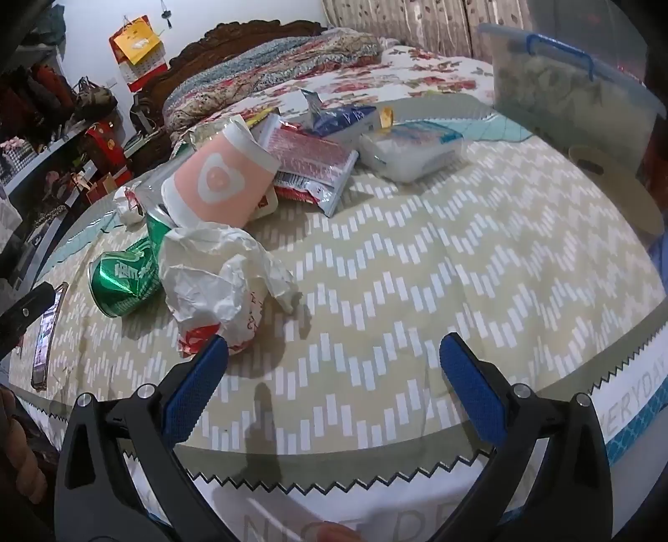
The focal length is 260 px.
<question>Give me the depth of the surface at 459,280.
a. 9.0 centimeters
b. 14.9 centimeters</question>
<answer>b. 14.9 centimeters</answer>
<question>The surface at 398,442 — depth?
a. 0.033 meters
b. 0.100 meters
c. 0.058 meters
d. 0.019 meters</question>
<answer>b. 0.100 meters</answer>
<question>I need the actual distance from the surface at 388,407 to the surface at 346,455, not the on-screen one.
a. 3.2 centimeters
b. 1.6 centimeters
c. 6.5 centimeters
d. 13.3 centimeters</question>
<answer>a. 3.2 centimeters</answer>
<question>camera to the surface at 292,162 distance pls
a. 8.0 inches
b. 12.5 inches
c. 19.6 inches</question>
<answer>a. 8.0 inches</answer>
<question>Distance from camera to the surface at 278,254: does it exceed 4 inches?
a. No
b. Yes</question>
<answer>b. Yes</answer>
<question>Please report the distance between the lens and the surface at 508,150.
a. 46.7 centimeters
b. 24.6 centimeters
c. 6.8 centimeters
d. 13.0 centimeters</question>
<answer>b. 24.6 centimeters</answer>
